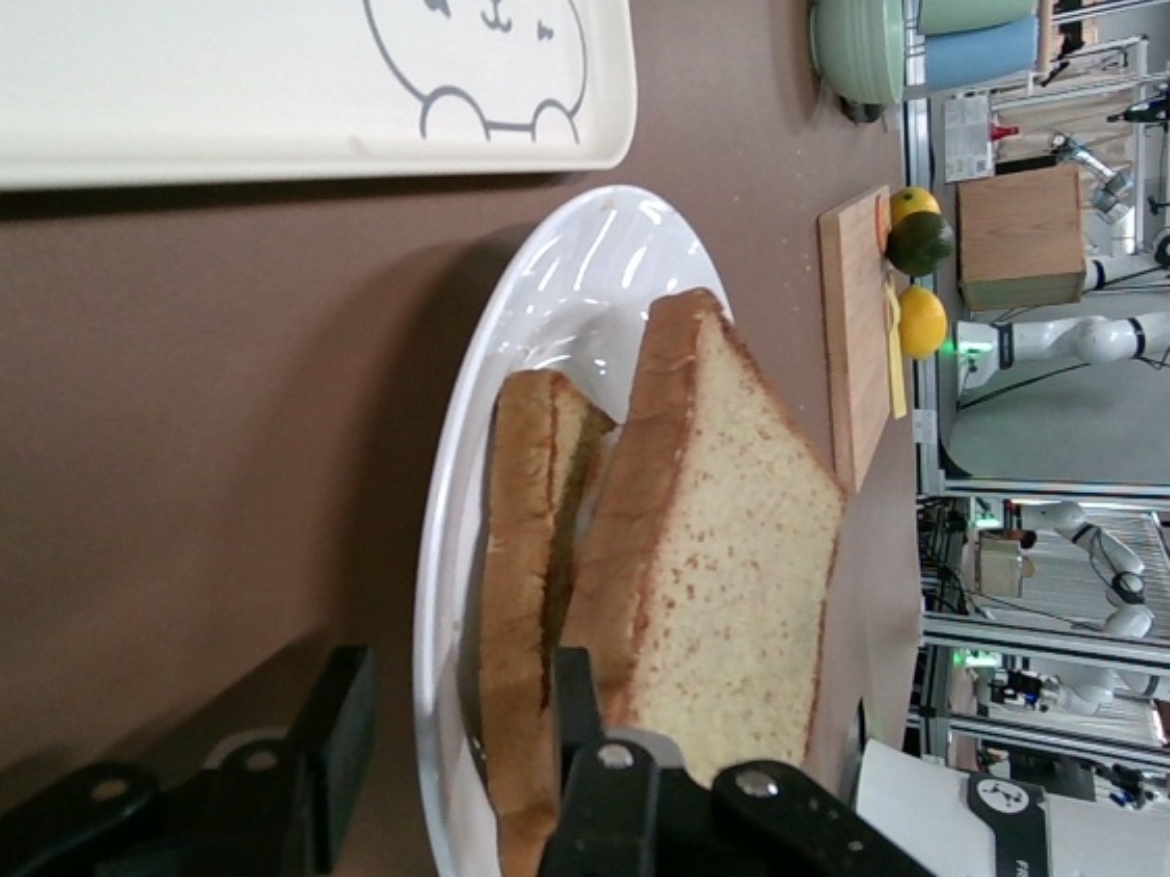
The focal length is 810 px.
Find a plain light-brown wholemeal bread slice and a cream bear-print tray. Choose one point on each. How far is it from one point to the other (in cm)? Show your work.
Plain light-brown wholemeal bread slice: pixel (549, 431), depth ≈ 20.5 cm
Cream bear-print tray: pixel (55, 34), depth ≈ 12.2 cm
Difference across the image ≈ 10.2 cm
Depth difference = 20.5 - 12.2 = 8.3 cm
Straight-line distance = sqrt(difference across the image^2 + depth difference^2) = sqrt(10.2^2 + 8.3^2) = 13.2 cm
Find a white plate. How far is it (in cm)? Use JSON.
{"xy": [572, 300], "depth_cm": 22.9}
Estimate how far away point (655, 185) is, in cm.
33.7
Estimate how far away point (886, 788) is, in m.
0.69
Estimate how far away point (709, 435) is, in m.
0.21
